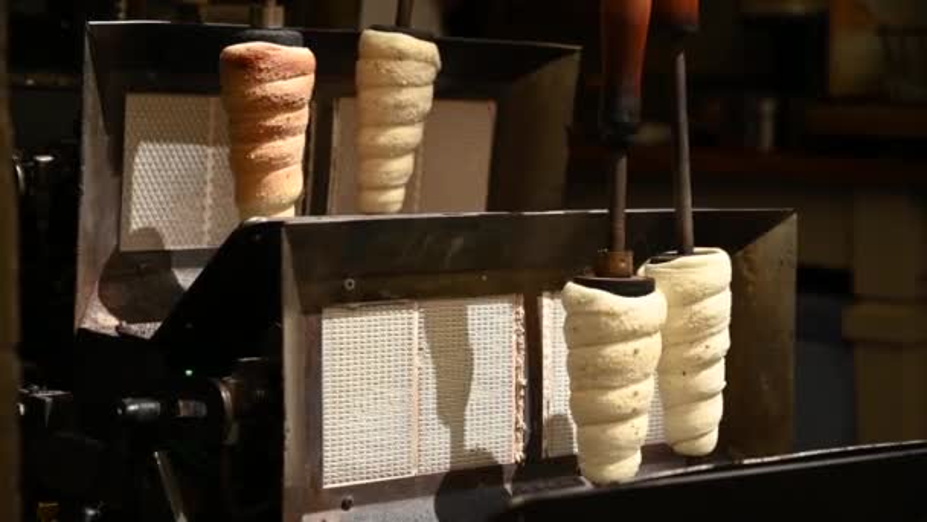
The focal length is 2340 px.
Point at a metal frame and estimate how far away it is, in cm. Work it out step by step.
Position in the image: (336, 77)
Endpoints: (84, 159), (574, 95)
Size in the image = √((574 - 84)² + (159 - 95)²) = 494 px
Physical size ≈ 41.7 cm
Depth = focal length · physical size / size in the image = 2340 · 41.7 / 494 = 197.5 cm
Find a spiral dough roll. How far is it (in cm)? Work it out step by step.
Position in the image: (694, 347)
Endpoints: (691, 455), (697, 249)
Size in the image = √((697 - 691)² + (455 - 249)²) = 206 px
Physical size ≈ 15.0 cm
Depth = focal length · physical size / size in the image = 2340 · 15.0 / 206 = 170.4 cm
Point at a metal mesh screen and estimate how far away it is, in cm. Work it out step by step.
Position in the image: (418, 388)
Endpoints: (322, 429), (516, 345)
Size in the image = √((516 - 322)² + (429 - 345)²) = 211 px
Physical size ≈ 15.5 cm
Depth = focal length · physical size / size in the image = 2340 · 15.5 / 211 = 171.9 cm
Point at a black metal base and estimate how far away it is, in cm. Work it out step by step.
Position in the image: (619, 286)
Endpoints: (574, 281), (656, 287)
Size in the image = √((656 - 574)² + (287 - 281)²) = 82 px
Physical size ≈ 5.8 cm
Depth = focal length · physical size / size in the image = 2340 · 5.8 / 82 = 165.5 cm
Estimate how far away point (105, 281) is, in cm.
188.5
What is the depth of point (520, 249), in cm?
176.1
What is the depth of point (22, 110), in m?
2.128
